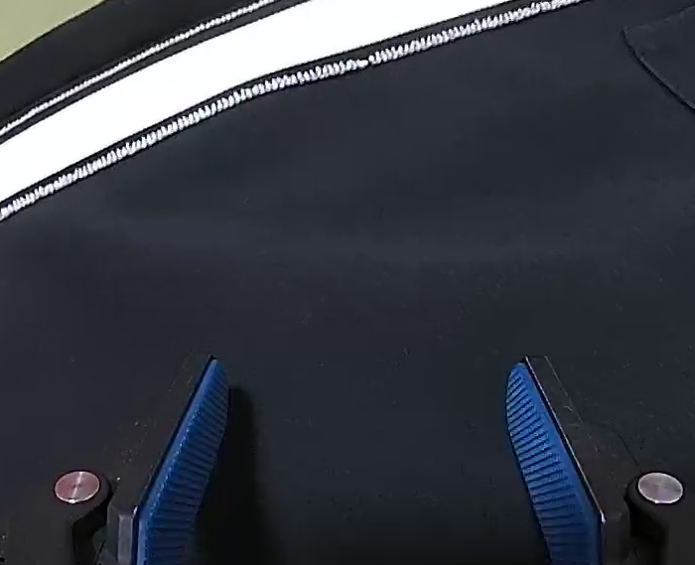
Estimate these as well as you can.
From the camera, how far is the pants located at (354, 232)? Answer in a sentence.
Seen from the camera, the pants located at (354, 232) lies at a depth of 0.159 meters.
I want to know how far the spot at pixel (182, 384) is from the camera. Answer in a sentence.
The depth of the spot at pixel (182, 384) is 0.108 meters.
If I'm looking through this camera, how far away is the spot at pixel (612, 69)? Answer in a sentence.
In this image, the depth of the spot at pixel (612, 69) is roughly 0.171 meters.
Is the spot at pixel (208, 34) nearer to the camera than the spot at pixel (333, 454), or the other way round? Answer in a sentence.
Comparing how far the spot at pixel (333, 454) and the spot at pixel (208, 34) are from the camera, the nearer is the spot at pixel (333, 454).
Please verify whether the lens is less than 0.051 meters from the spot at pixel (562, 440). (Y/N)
N.
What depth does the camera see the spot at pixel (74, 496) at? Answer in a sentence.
The range from the camera to the spot at pixel (74, 496) is 0.077 meters.
